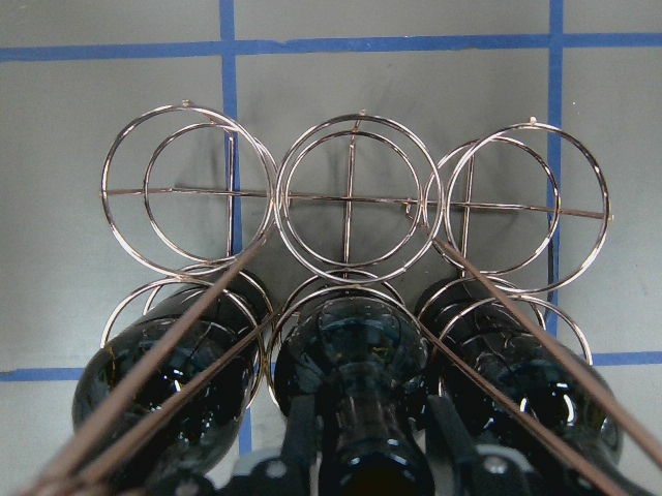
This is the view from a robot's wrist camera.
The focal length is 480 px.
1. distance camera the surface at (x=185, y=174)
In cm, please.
Roughly 35.2 cm.
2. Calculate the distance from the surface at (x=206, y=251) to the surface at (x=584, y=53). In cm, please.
Roughly 31.3 cm.
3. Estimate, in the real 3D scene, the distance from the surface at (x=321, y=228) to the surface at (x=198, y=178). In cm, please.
Roughly 9.8 cm.
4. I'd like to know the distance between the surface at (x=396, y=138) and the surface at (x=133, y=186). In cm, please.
Roughly 19.6 cm.
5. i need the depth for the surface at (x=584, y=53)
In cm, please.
Roughly 34.4 cm.
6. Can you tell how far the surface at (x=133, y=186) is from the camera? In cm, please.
Roughly 35.2 cm.
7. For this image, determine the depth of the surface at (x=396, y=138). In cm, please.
Roughly 35.0 cm.
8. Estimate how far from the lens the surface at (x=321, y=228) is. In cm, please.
Roughly 35.7 cm.
